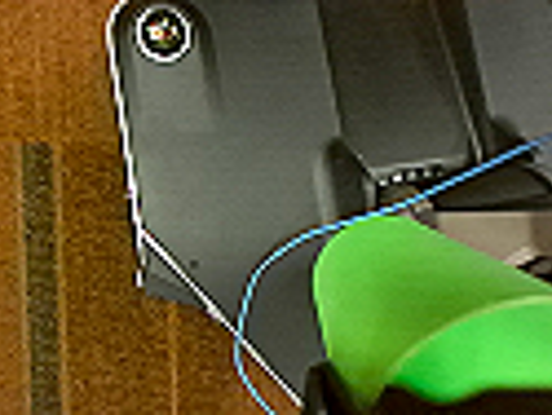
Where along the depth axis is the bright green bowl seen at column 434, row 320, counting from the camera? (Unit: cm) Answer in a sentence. It's about 11.1 cm away.
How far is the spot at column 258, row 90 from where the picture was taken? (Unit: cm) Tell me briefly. Looks like 42.6 cm.
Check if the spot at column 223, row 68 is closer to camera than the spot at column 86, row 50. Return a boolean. true
